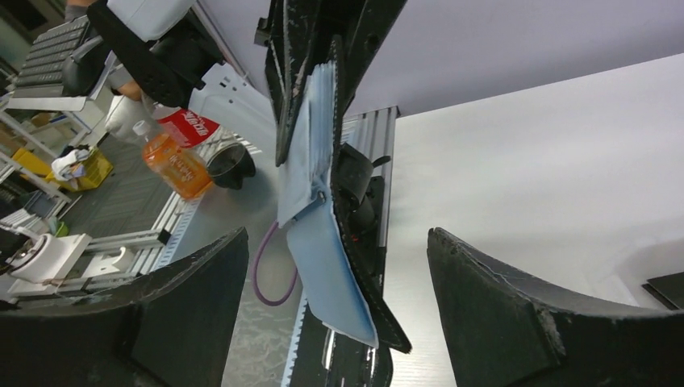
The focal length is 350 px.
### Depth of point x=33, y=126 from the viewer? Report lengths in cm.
370.2

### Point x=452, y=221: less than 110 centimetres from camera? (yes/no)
yes

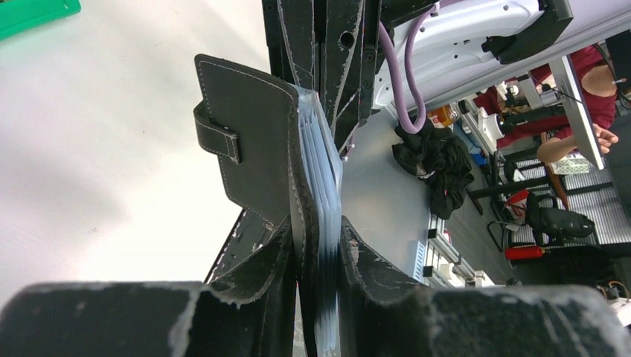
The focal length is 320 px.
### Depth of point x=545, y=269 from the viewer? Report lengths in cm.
386.6

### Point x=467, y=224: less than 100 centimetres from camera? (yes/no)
no

